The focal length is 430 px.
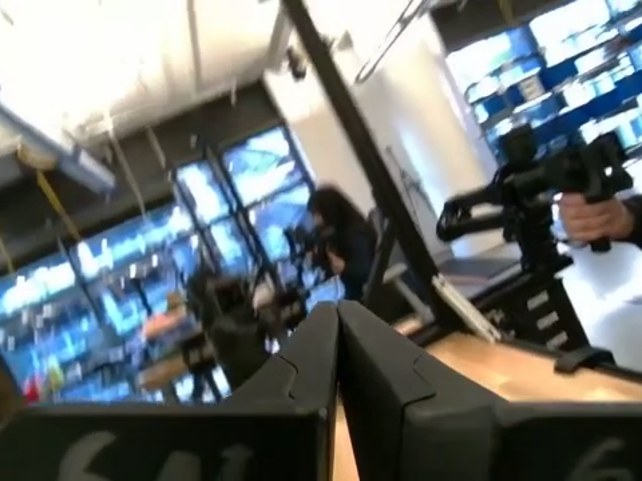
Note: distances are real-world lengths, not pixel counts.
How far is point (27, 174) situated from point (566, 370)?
5.416 m

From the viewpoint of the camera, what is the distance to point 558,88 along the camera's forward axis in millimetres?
4739

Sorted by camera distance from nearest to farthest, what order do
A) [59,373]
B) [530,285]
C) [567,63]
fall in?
[530,285], [59,373], [567,63]

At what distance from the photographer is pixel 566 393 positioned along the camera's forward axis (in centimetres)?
48.9

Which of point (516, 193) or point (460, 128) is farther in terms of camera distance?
point (460, 128)

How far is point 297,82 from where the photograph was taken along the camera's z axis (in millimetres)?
4835

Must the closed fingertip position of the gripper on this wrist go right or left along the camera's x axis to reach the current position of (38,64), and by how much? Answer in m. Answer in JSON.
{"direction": "left", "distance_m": 2.252}

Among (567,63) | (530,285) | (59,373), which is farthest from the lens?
(567,63)

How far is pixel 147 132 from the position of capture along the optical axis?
15.621 ft

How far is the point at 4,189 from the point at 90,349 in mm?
2002

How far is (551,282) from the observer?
0.856 m

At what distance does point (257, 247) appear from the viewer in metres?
4.615

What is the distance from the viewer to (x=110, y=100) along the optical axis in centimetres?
413.5

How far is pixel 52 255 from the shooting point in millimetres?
4476

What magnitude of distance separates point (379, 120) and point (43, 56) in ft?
10.691

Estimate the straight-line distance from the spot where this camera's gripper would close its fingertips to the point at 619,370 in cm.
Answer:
50.9

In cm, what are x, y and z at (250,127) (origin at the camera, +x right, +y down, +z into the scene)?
(-79.5, -126.9, 484.8)

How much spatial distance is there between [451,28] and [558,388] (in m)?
5.129

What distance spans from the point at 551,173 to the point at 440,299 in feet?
0.959

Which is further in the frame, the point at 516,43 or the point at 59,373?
the point at 516,43

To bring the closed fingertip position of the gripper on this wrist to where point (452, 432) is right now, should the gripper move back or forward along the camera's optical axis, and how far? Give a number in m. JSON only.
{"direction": "back", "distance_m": 0.062}

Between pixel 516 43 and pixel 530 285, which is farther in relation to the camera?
pixel 516 43

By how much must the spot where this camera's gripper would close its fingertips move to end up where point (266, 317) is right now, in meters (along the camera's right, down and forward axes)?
(-0.080, 0.086, 0.484)

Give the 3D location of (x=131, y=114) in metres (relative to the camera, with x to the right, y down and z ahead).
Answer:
(-2.018, -1.345, 4.507)

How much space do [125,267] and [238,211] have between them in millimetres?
1356

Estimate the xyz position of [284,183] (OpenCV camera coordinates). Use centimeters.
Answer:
(-41.3, -62.5, 478.0)

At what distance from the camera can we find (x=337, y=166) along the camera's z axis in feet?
15.479
